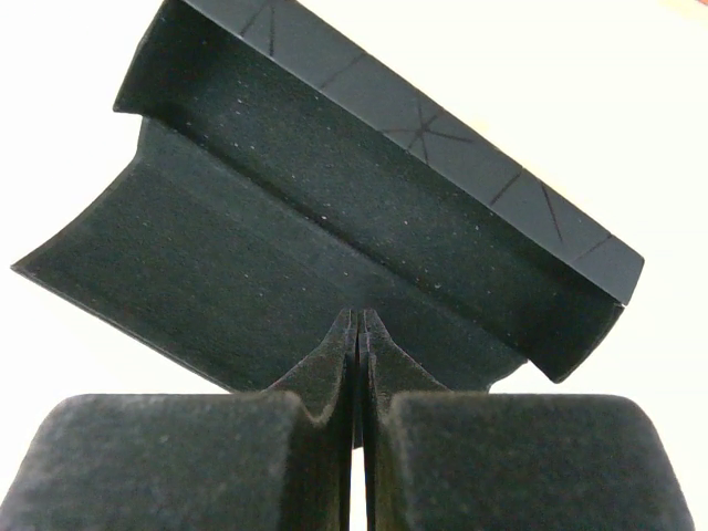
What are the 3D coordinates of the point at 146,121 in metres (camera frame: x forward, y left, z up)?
(0.141, 0.070, 0.049)

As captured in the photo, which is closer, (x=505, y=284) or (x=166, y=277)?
(x=166, y=277)

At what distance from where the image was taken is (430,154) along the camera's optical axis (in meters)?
0.144

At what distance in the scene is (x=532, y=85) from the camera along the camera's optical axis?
0.491 feet

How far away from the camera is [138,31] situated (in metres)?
0.134

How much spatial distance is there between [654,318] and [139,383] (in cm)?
21.0

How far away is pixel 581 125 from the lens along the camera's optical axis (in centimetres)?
15.5

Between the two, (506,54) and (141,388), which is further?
(141,388)

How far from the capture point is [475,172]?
149 millimetres

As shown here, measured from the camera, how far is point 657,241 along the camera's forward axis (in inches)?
6.71

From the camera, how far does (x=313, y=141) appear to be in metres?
0.154

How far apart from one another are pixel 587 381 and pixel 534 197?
0.088 m

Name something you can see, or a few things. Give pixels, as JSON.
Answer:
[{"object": "open black glasses case", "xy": [332, 188]}]

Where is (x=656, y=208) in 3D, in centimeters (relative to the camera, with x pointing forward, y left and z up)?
(16.6, -11.4, 2.4)

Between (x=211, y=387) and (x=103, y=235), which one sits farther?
(x=211, y=387)

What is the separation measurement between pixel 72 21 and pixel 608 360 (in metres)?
0.231

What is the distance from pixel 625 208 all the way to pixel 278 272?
5.32 inches

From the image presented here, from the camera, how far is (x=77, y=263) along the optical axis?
0.144 meters
